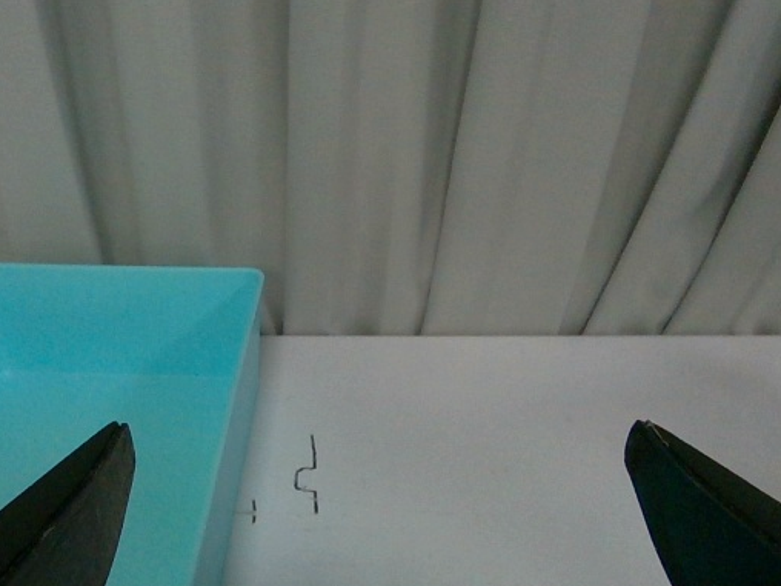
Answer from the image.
[INFO] lateral move to align with the turquoise bin at (117, 382): left by 17.2 cm
[INFO] remaining stroke from fingertips to the turquoise bin at (117, 382): 32.6 cm
